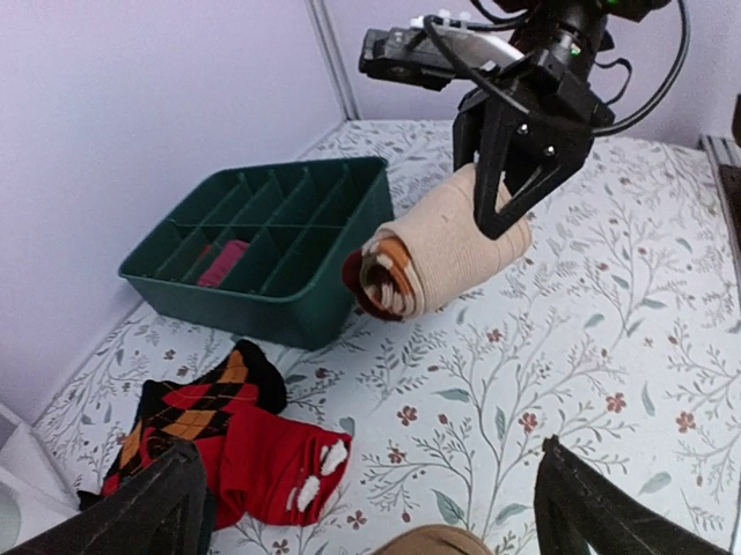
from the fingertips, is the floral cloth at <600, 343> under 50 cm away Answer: Yes
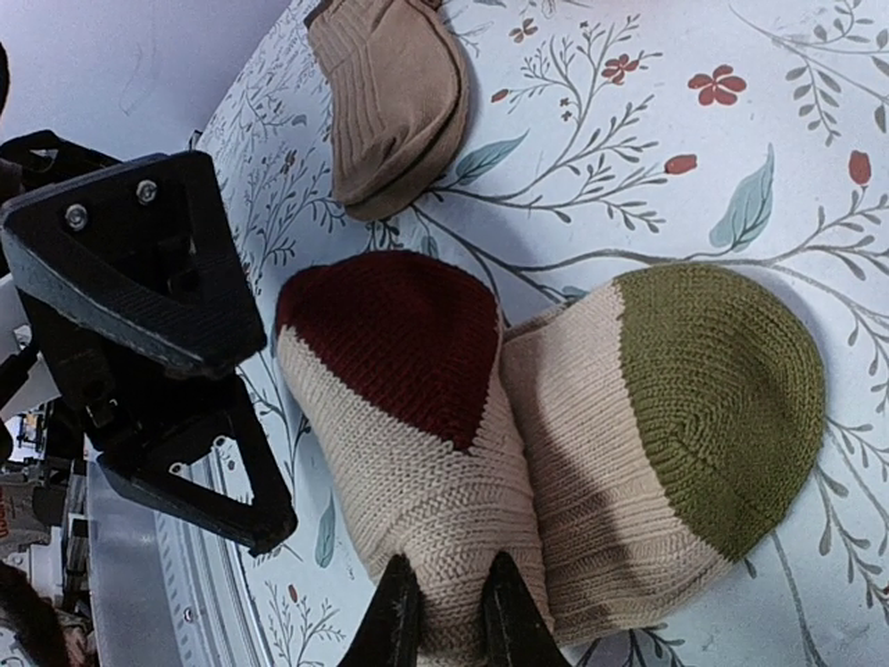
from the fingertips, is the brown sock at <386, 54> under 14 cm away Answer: No
